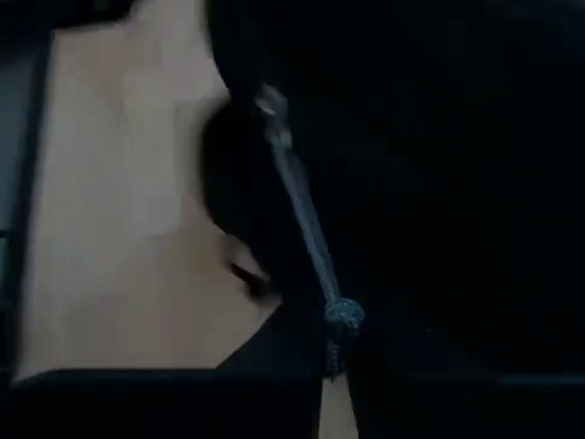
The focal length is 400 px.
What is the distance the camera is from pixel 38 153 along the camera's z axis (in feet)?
1.138

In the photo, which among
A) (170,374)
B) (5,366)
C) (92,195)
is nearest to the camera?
(170,374)

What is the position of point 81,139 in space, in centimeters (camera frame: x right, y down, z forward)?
(-18.7, -7.1, 35.0)

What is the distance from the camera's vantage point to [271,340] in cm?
6.7

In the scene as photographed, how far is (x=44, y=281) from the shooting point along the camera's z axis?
0.280 metres

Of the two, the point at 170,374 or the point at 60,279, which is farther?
the point at 60,279

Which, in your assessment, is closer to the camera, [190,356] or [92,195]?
[190,356]

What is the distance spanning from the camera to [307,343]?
2.62 inches

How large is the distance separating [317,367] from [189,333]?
0.204 m

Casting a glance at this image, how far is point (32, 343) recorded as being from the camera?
0.256 metres

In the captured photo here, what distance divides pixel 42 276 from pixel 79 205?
2.40 inches

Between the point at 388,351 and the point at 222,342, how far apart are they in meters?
0.196

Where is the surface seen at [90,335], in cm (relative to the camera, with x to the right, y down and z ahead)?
(-13.0, 7.5, 25.5)

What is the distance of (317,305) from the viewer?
8.3 cm

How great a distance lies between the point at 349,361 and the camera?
0.284 feet

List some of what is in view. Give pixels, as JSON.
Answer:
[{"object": "zipper pull cord", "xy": [308, 244]}]

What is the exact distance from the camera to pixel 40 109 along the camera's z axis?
1.238 feet

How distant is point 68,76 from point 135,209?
0.196 metres
